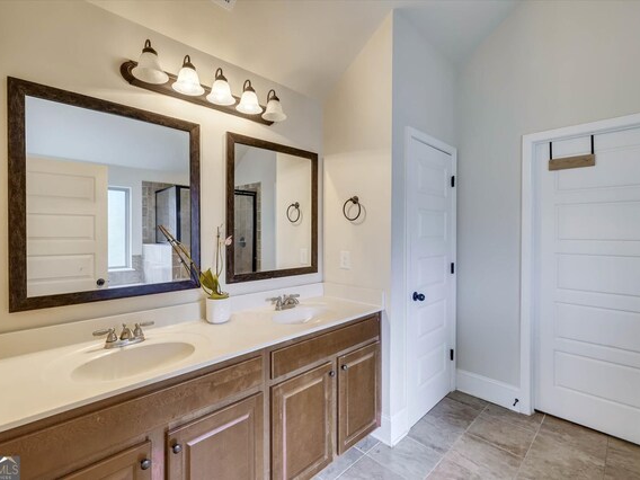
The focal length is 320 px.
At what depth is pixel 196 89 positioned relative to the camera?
1.60 meters

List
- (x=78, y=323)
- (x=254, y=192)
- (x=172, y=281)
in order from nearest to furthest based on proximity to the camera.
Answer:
(x=78, y=323) < (x=172, y=281) < (x=254, y=192)

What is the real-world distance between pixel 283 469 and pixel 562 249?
7.68 ft

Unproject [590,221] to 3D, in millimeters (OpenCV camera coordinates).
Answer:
(1851, -127, 2231)

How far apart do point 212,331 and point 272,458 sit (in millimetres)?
645

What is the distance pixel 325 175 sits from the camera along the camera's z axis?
2448 mm

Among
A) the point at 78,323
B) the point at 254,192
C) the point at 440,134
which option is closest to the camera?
the point at 78,323

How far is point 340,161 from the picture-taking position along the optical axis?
7.65 ft

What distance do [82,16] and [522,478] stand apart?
3.24 m

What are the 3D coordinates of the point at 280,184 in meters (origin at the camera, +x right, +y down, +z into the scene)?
(-0.28, -0.39, 2.20)

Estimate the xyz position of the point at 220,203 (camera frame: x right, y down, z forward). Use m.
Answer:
(-0.60, -0.22, 1.86)

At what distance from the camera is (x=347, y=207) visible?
230 cm

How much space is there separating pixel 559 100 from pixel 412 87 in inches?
41.0

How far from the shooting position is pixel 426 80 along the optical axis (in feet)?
7.78

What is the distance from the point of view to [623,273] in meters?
2.13

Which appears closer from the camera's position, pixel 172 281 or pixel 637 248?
pixel 172 281

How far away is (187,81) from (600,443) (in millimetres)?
3318

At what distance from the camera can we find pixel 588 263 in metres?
2.25

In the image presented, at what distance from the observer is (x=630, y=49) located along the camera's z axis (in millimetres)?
2034

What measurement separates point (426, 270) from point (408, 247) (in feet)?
1.13

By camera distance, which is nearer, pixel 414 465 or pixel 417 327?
pixel 414 465

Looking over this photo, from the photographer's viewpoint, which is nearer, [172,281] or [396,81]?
[172,281]

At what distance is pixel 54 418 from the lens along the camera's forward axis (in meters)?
0.89
